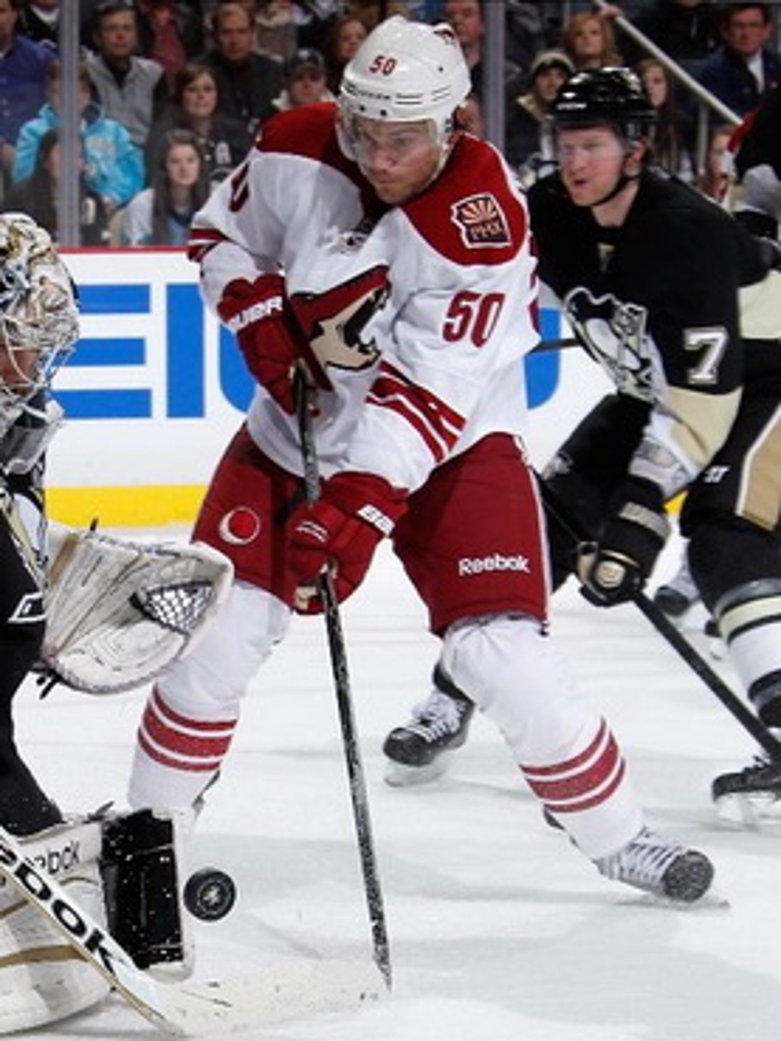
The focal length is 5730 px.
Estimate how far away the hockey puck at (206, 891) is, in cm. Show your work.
Opposite edges: (209, 867), (209, 922)
Actual span ≈ 6.2 cm
Span in the image = 922 - 867 = 55 px
Distance from the camera = focal length × actual span / span in the image = 5730 × 6.2 / 55 = 645.9 cm
